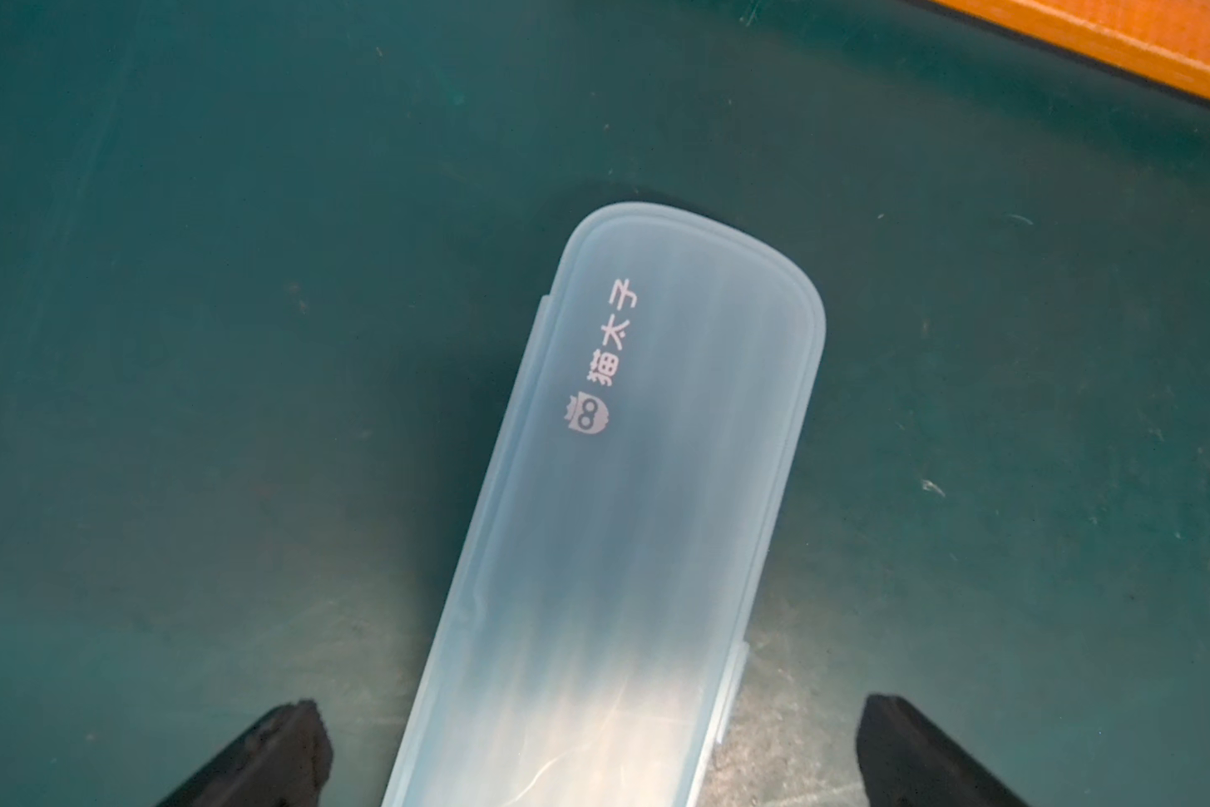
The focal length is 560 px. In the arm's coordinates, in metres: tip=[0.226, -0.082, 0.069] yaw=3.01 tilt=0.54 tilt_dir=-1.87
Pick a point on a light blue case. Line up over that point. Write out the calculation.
Light blue case: at (634, 510)
Going straight down, the gripper lands at: (572, 602)
Gap right in the image ~ 0.017 m
Gap up in the image ~ 0.023 m
Image right, in the arm's axes = (cos(yaw), sin(yaw)) = (cos(3.01), sin(3.01)) = (-0.991, 0.131)
Image up, in the arm's axes = (-sin(yaw), cos(yaw)) = (-0.131, -0.991)
Move = gap right * image right + gap up * image up = 0.017 * (-0.991, 0.131) + 0.023 * (-0.131, -0.991) = (-0.020, -0.021) m
New position = tip + move = (0.226, -0.082) + (-0.020, -0.021) = (0.206, -0.103) m
Distance to move = sqrt((-0.020)**2 + (-0.021)**2) = 0.029 m
Lined up to begin with (within 0.02 m)? 0.029 >= 0.02, so no
